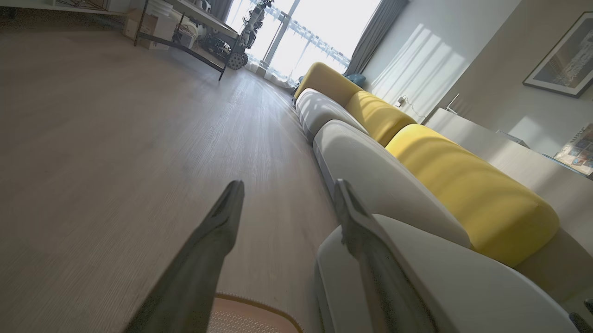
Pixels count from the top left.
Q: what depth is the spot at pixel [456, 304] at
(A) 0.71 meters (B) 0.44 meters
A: B
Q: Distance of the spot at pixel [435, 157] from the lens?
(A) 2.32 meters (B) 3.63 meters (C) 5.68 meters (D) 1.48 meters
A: D
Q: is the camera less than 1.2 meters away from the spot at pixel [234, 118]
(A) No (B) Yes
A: A
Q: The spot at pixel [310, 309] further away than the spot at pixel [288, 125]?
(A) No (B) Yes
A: A
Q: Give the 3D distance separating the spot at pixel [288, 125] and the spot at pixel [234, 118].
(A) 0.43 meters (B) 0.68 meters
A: B
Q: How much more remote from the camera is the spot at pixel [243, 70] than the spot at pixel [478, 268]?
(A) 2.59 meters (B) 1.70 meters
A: A
